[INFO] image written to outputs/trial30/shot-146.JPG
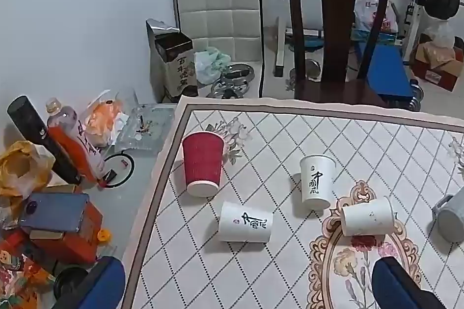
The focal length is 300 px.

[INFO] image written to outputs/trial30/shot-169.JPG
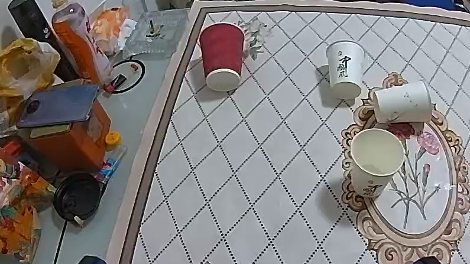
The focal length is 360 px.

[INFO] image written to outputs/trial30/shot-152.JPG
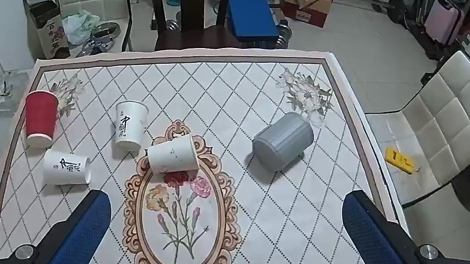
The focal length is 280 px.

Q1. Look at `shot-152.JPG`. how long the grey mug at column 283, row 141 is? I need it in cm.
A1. My estimate is 13.0 centimetres.

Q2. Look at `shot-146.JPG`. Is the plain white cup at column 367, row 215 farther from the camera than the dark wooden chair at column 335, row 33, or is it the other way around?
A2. The more distant is the dark wooden chair.

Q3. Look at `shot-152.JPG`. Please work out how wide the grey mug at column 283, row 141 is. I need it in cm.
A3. Close to 8.5 centimetres.

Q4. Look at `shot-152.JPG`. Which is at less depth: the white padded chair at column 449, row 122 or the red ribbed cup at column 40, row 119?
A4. The red ribbed cup is in front.

